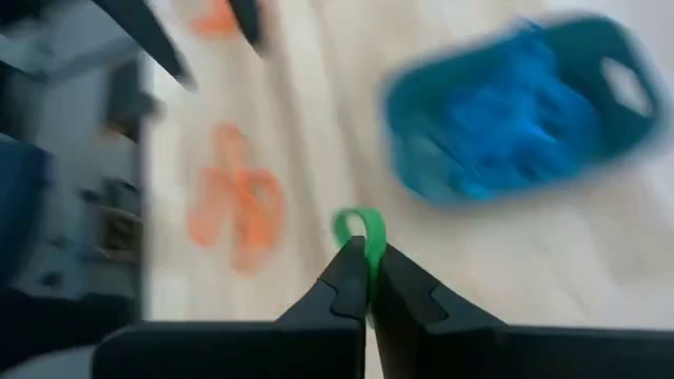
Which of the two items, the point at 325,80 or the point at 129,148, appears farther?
the point at 129,148

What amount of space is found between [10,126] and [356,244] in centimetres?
246.0

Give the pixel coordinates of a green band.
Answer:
(361, 227)

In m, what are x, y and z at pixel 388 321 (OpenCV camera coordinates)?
(0.012, 0.031, 0.080)

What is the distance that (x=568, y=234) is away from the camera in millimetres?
235

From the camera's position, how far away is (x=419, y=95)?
0.860 ft

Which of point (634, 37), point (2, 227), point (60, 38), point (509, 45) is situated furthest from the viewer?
point (60, 38)

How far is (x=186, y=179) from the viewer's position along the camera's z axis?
0.355m

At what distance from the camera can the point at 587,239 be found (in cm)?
23.1

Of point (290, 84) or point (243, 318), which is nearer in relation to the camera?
point (243, 318)

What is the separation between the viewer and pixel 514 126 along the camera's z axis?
0.749 ft

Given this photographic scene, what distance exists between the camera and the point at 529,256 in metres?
0.238

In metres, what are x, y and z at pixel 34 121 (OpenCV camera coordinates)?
(-1.679, -0.388, 1.870)

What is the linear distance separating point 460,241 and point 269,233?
16.1cm

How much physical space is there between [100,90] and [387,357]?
218.4 cm

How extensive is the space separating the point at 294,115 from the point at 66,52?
93.55 inches

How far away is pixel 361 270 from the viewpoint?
8.0cm

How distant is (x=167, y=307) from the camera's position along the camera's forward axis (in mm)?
316
